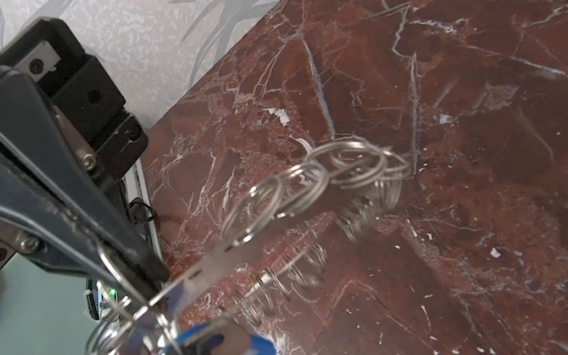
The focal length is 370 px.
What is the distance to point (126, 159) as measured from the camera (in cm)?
15.9

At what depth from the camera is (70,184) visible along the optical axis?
90 millimetres

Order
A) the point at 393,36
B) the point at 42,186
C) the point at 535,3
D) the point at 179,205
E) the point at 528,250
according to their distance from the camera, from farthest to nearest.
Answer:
the point at 179,205 > the point at 393,36 > the point at 535,3 > the point at 528,250 > the point at 42,186

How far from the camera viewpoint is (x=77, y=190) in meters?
0.090

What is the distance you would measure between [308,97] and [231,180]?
141 millimetres

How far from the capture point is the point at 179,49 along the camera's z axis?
26.94 inches

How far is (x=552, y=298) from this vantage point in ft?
0.993

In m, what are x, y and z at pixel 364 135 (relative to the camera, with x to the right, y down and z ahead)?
(0.078, -0.043, 0.431)

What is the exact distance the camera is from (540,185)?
33.6cm

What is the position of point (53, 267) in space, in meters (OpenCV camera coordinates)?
(-0.083, 0.031, 0.120)

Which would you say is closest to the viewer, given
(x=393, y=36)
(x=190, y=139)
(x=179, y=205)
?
(x=393, y=36)

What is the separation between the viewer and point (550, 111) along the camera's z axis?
14.12 inches

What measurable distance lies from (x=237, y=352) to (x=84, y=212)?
0.058 m

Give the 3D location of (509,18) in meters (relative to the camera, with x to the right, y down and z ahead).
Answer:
(0.204, -0.143, 0.415)

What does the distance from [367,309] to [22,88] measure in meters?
0.314

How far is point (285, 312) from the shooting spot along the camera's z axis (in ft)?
1.235

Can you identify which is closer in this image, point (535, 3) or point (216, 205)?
point (535, 3)

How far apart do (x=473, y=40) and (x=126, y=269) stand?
426 millimetres

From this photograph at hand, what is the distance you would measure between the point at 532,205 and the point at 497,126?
0.232 feet

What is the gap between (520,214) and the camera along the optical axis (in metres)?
0.333

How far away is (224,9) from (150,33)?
0.486 feet

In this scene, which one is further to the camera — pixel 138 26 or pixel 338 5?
pixel 138 26

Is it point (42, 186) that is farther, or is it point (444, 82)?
point (444, 82)
